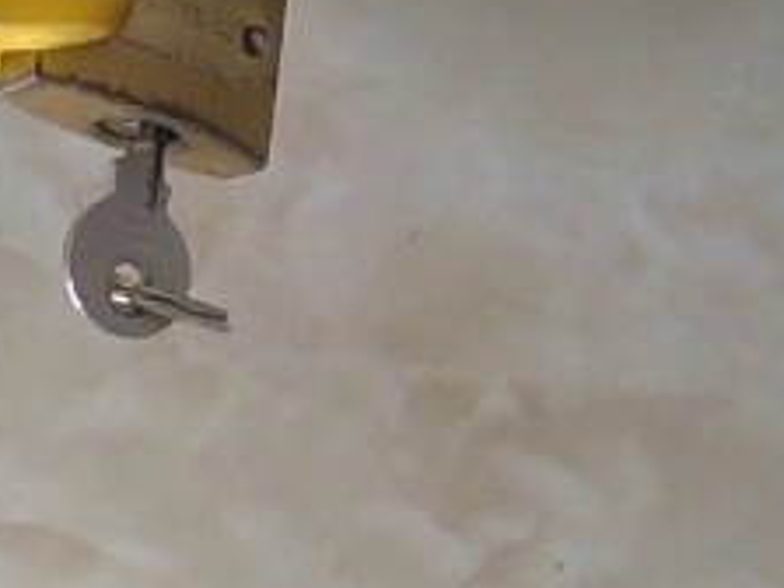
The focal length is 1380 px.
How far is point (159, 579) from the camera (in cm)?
18.9
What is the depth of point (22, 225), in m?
0.205
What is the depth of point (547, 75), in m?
0.202
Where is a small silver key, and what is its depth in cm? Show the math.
Location: (124, 246)
Opposite edges: (68, 264), (178, 231)
Size in pixels = sqrt((178 - 68)**2 + (264 - 231)**2) = 115 px
Physical size ~ 1.2 cm
Depth = focal length * physical size / size in pixels = 1380 * 1.2 / 115 = 14.4 cm
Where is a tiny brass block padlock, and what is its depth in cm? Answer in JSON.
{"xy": [187, 64], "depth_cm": 13.8}
